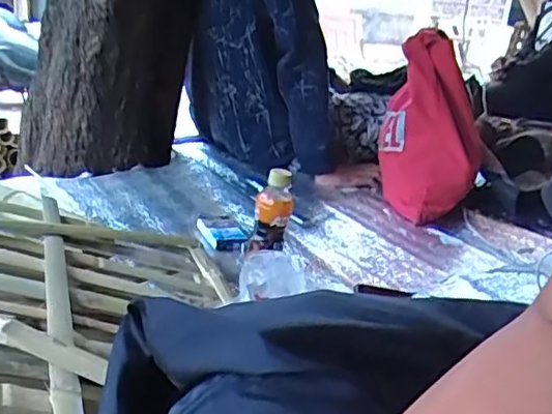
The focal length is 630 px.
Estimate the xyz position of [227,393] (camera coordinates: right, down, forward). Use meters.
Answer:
(-0.028, 0.108, 0.364)

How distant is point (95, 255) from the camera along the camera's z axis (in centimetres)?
72.7

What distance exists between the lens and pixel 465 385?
1.124ft

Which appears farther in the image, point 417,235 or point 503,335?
point 417,235

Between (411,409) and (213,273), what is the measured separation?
1.571 ft

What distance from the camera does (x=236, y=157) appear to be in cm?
138.0

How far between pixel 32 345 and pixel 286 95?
851 millimetres

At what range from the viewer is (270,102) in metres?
1.265

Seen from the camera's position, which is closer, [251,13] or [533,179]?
[251,13]

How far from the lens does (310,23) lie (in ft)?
3.864

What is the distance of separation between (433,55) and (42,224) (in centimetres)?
80.6

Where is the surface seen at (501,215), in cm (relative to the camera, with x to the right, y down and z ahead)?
(44.5, 1.7, 127.5)

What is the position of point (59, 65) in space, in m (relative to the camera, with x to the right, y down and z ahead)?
(-0.391, -0.255, 1.127)

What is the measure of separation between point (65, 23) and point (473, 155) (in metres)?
0.771

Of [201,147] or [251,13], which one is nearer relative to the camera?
[251,13]

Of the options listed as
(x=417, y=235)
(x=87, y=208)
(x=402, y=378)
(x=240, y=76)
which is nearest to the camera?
(x=402, y=378)

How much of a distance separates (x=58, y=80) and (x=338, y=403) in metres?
0.962

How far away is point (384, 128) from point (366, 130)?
0.122 meters

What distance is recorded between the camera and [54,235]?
2.296 ft

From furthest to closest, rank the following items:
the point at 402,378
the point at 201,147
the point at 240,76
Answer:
the point at 201,147 > the point at 240,76 > the point at 402,378

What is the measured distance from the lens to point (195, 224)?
3.355 feet

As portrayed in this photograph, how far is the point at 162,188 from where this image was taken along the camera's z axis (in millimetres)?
1125

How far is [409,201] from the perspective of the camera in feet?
3.952
